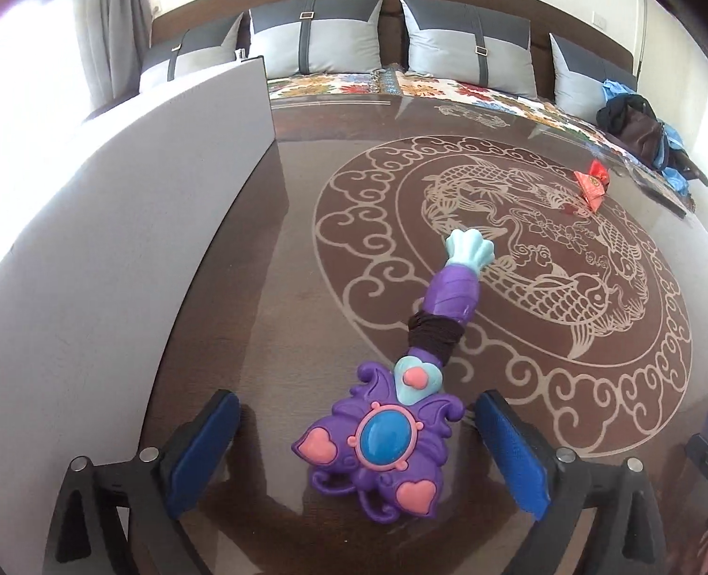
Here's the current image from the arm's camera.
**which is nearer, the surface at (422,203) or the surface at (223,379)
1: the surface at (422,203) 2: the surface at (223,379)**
2

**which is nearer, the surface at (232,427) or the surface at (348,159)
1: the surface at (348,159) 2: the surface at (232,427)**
2

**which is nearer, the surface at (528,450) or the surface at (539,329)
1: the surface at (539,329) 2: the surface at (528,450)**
2

